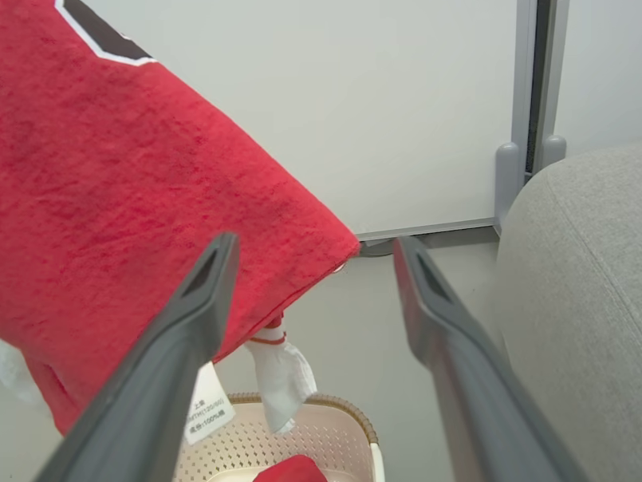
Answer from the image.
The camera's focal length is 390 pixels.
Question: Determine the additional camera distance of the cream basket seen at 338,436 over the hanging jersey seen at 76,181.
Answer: 338 millimetres

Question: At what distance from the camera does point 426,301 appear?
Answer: 80 millimetres

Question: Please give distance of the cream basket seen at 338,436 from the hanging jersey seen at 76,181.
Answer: 441 millimetres

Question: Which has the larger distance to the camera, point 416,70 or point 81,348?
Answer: point 416,70

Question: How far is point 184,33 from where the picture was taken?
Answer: 625 millimetres

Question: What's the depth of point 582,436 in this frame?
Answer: 283 millimetres

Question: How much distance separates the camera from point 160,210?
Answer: 155 millimetres

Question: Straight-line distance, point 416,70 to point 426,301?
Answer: 640 millimetres

